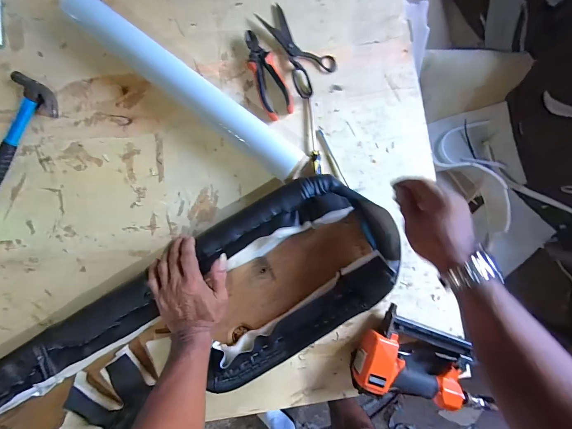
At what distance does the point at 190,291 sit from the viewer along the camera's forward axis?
0.396 m

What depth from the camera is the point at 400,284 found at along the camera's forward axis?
533 millimetres

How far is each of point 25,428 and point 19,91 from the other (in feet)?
1.944

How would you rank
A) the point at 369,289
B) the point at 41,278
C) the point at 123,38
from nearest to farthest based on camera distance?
1. the point at 369,289
2. the point at 123,38
3. the point at 41,278

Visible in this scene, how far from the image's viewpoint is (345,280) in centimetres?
42.6

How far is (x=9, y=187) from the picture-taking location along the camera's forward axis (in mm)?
531

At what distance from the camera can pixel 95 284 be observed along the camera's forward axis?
54.5 cm

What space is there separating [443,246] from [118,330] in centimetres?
49.2

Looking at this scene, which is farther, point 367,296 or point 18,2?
point 18,2

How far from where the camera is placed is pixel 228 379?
439mm

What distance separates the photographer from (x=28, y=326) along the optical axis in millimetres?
544

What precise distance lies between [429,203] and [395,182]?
67 mm

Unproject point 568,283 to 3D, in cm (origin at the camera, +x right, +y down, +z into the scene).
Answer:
(100.7, 24.7, 96.9)

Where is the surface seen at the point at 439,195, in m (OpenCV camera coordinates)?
(0.185, -0.023, 0.328)

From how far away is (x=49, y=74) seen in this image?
0.526m

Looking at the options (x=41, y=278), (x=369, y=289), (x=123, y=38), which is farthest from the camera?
(x=41, y=278)

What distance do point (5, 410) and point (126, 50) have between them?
631 mm

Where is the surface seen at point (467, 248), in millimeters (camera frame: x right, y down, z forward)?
(214, 40, 320)

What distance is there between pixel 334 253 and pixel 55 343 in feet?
1.588

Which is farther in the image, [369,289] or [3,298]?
[3,298]

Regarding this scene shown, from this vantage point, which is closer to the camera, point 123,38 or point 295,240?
point 295,240

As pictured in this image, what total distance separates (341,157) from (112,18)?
478 millimetres

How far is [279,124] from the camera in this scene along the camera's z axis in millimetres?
523
